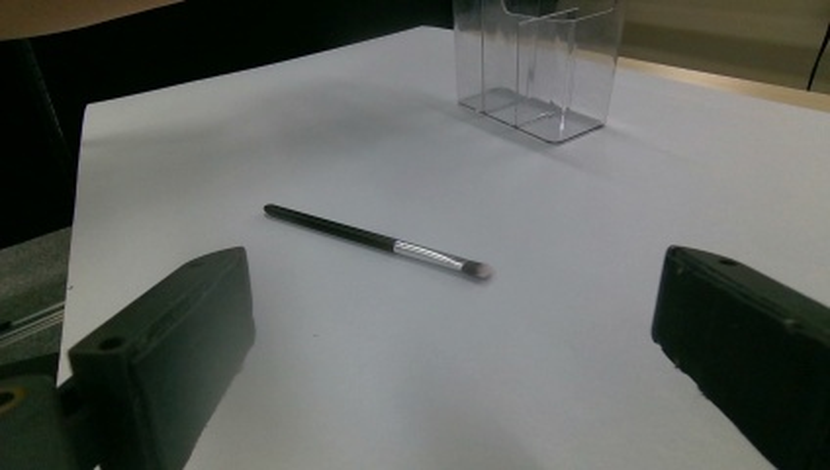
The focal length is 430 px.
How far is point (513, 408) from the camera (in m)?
0.153
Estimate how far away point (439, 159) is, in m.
0.315
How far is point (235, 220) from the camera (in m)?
0.276
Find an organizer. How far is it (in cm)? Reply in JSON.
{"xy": [537, 47], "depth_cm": 28.7}
